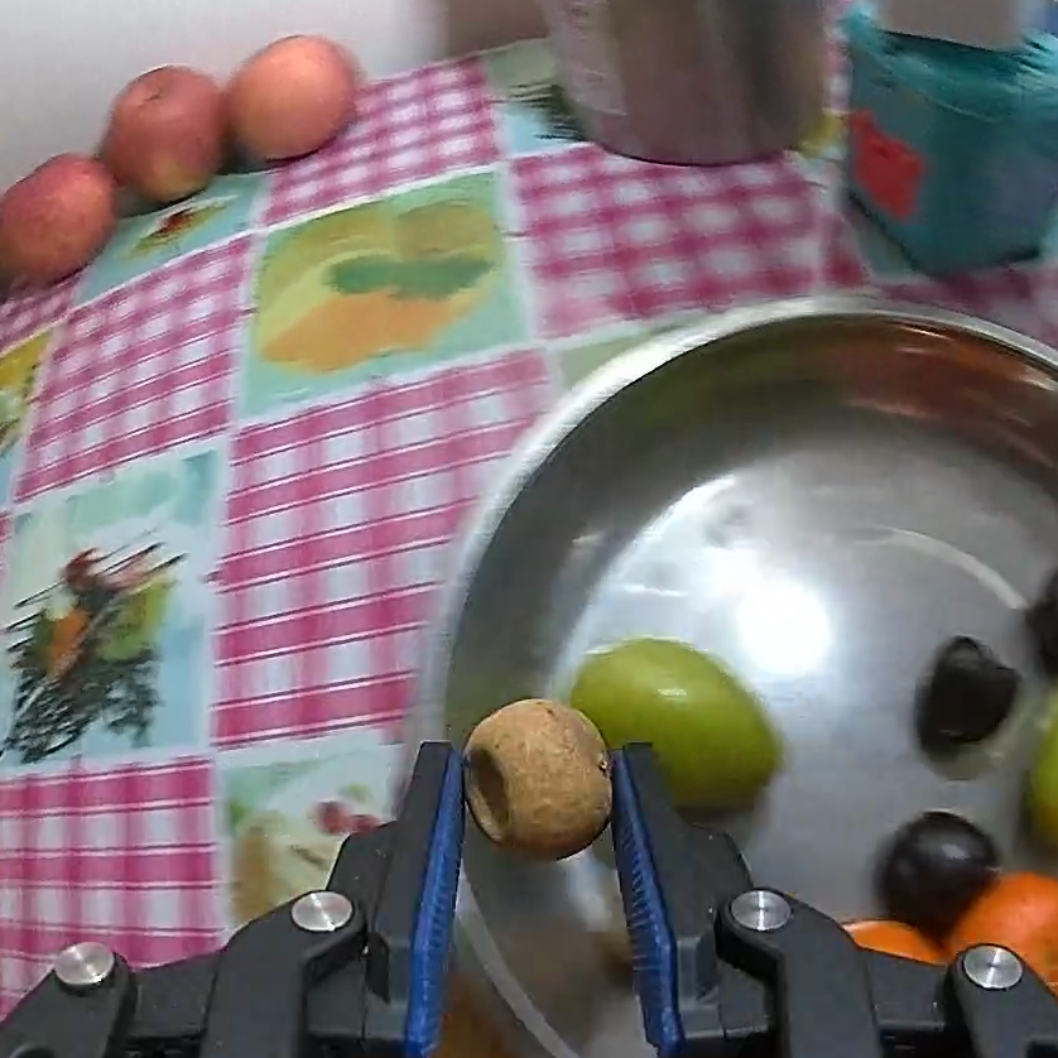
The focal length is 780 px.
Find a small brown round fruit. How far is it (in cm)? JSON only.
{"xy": [539, 793], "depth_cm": 11.1}
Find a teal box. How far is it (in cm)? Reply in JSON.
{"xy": [962, 130], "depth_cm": 18.6}
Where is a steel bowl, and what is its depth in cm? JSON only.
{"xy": [785, 408], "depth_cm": 22.2}
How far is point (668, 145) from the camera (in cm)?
29.3
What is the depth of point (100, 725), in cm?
24.0
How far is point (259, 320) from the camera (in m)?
0.305
